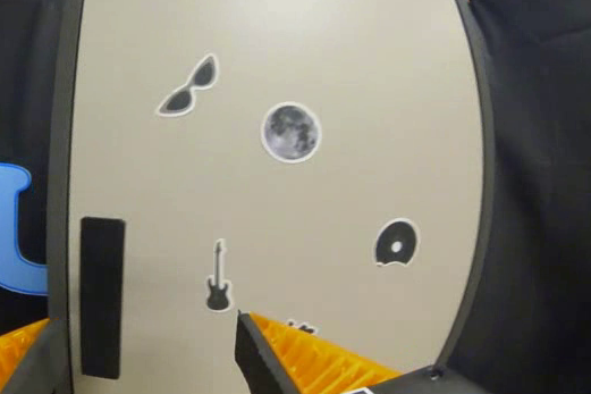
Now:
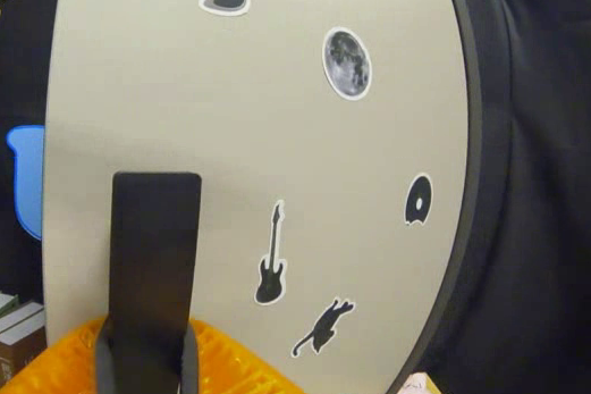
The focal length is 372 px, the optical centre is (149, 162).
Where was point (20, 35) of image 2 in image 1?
out of view
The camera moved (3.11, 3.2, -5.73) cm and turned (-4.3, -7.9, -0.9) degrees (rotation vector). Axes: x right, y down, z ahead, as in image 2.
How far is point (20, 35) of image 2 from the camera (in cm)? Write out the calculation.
Same point in image 1: out of view, so can't triangulate
Depth by eye ~ 73.7 cm
